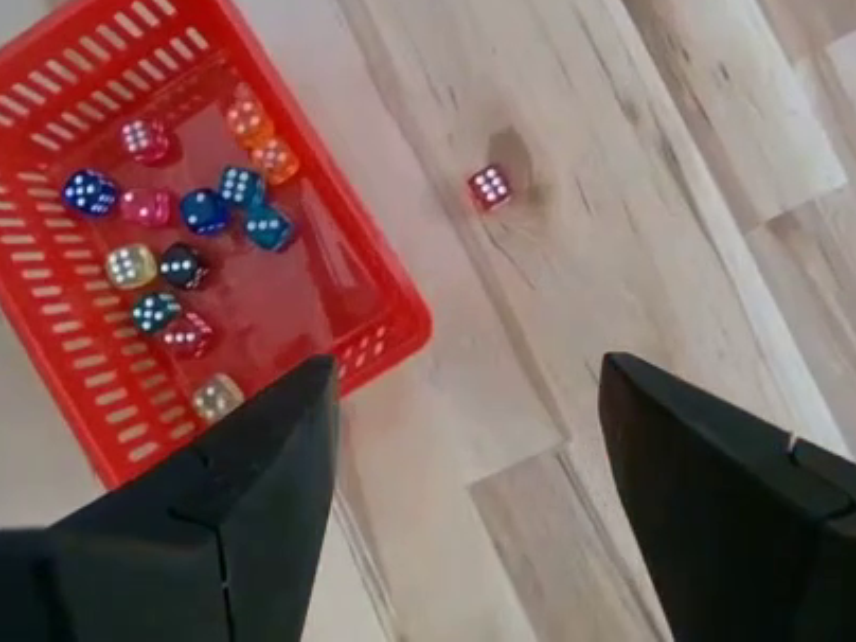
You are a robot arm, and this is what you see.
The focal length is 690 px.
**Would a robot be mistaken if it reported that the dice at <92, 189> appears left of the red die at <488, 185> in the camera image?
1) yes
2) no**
2) no

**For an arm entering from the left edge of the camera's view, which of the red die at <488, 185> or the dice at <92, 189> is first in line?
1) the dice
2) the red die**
1) the dice

